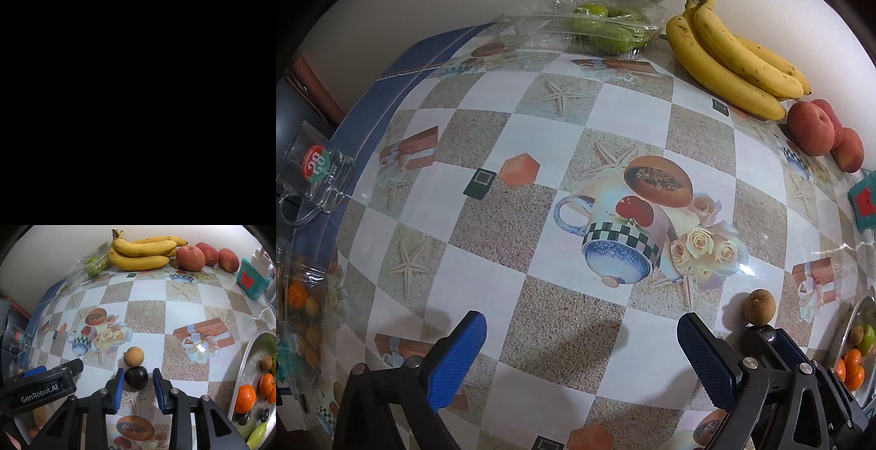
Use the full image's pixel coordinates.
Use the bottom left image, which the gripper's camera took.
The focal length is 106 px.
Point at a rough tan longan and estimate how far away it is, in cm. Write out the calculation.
Pixel: (133, 356)
Endpoints: (123, 357), (144, 357)
Apparent size = 144 - 123 = 21 px
Real size ≈ 2.6 cm
Distance = focal length * real size / apparent size = 106 * 2.6 / 21 = 13.1 cm
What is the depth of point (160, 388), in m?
0.085
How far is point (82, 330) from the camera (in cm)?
19.1
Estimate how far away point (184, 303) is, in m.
0.156
